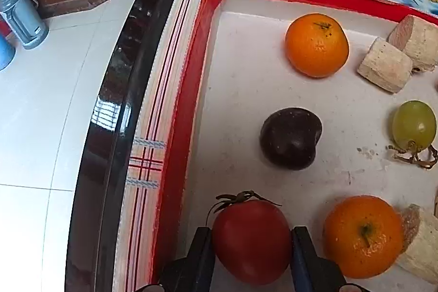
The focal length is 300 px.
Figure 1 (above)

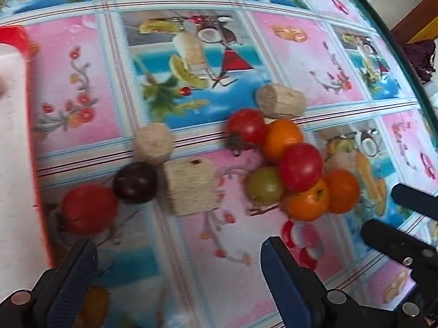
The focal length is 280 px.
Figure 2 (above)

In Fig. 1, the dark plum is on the right.
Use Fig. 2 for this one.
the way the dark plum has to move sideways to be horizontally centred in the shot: right.
